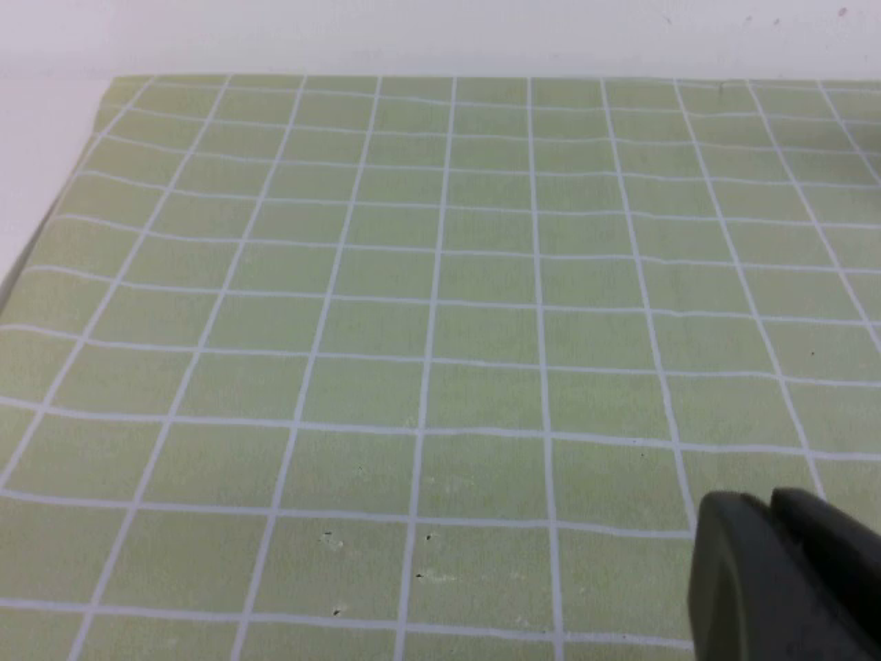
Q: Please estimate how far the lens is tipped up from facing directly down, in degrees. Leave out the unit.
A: 50
